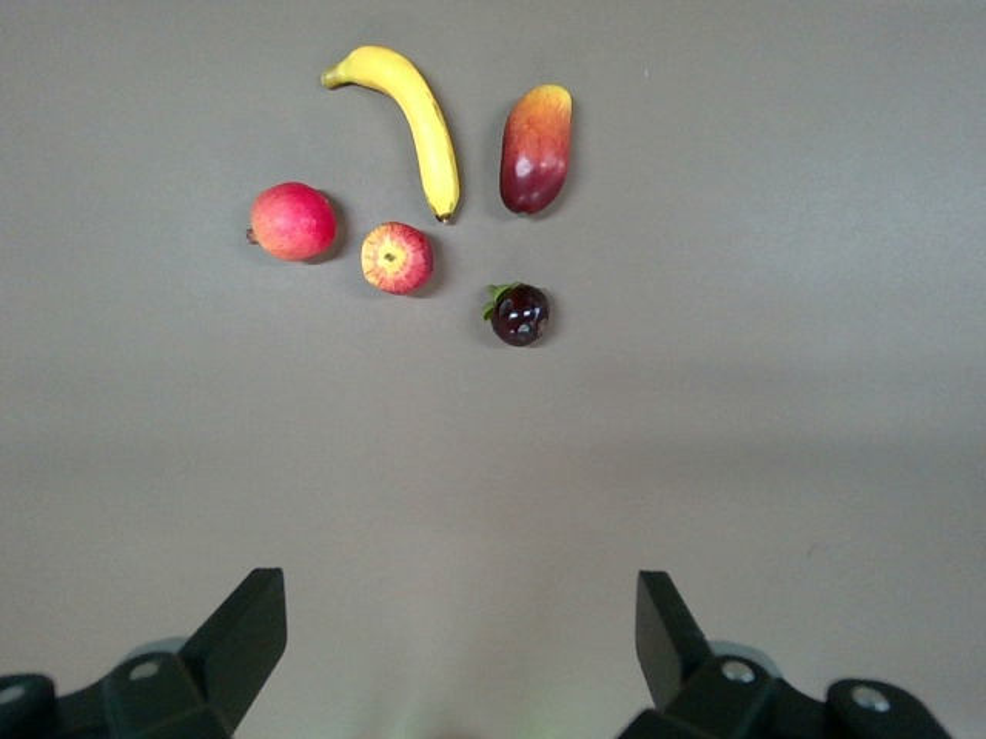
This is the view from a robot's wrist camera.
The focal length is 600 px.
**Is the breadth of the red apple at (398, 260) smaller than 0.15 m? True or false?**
True.

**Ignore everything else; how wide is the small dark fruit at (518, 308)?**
0.06 m.

